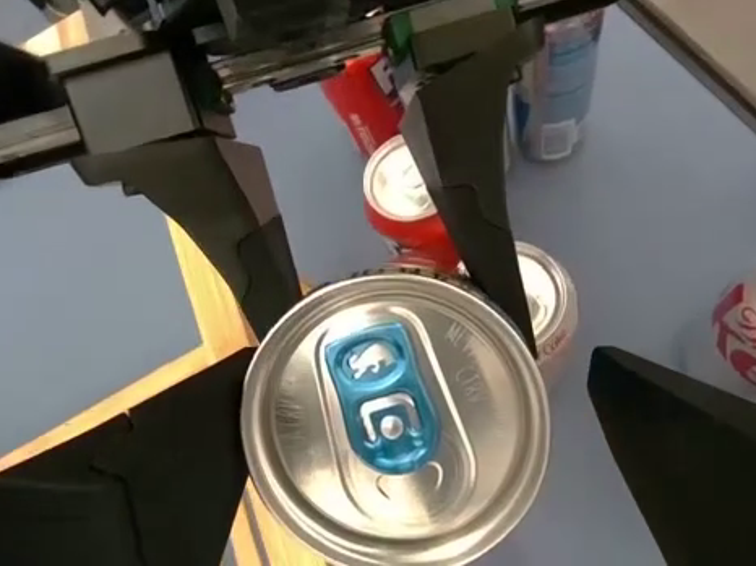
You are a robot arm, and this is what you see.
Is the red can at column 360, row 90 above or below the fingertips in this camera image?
above
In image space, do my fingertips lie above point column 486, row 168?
no
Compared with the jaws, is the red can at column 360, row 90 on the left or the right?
left
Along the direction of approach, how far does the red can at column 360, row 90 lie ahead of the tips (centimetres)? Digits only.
28.0
